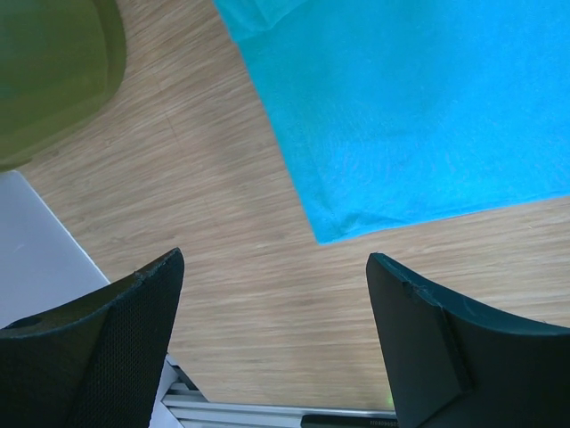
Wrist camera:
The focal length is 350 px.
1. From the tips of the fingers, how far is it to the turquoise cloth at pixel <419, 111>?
Around 11.1 cm.
